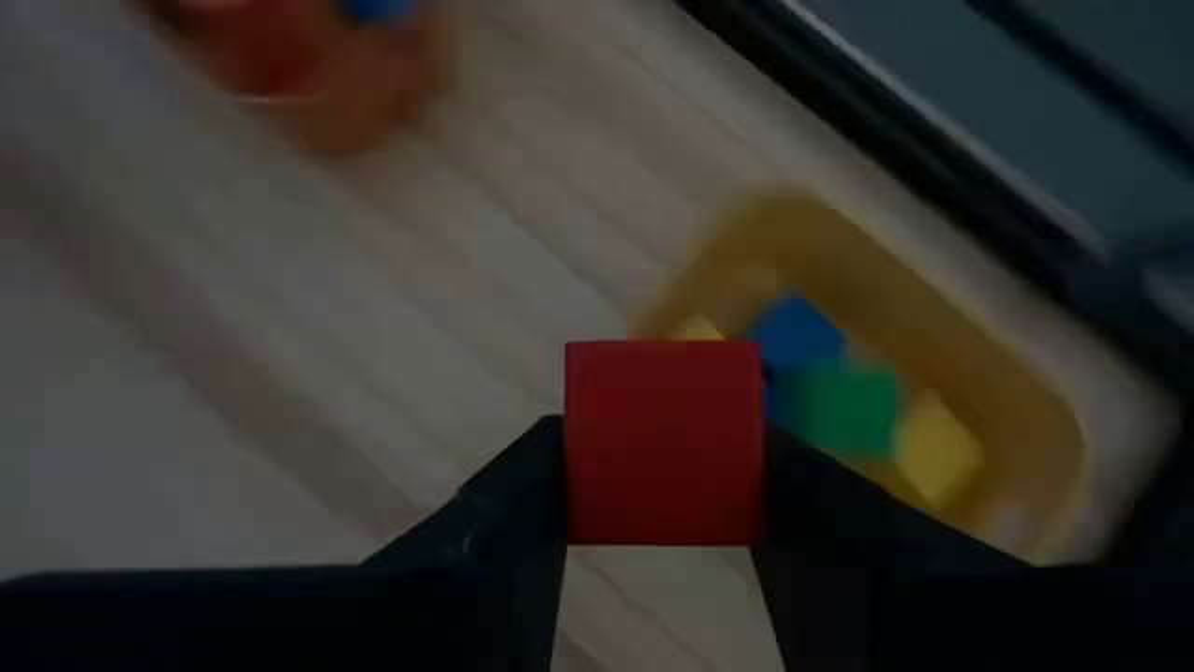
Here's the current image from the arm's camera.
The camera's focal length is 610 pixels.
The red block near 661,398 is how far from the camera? 89mm
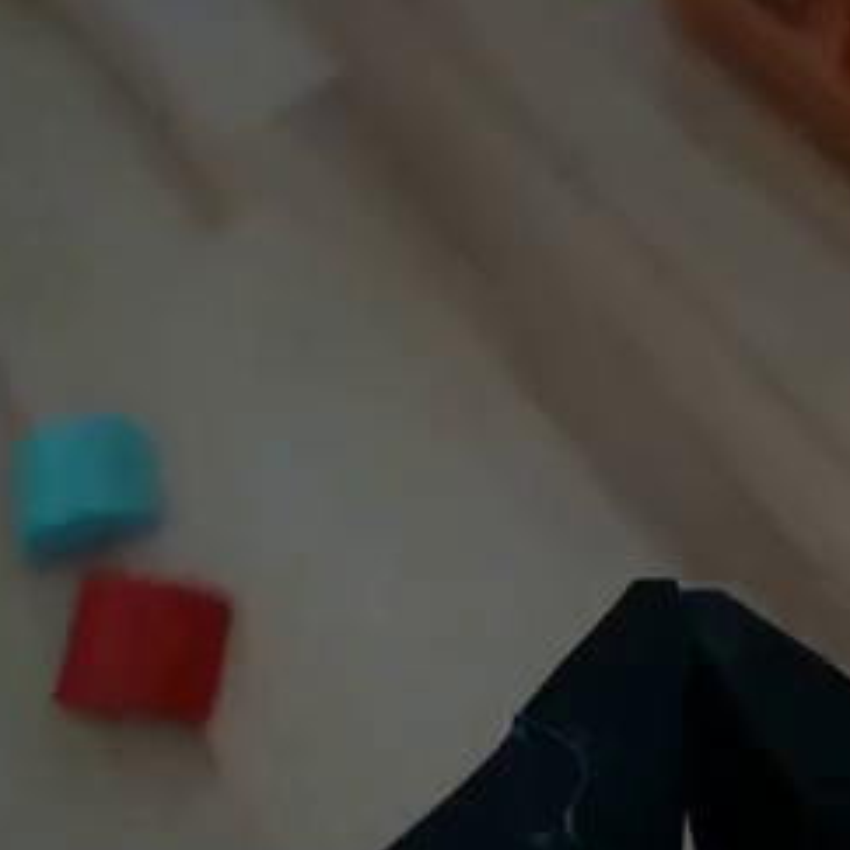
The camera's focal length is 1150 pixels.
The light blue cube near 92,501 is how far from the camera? 284mm
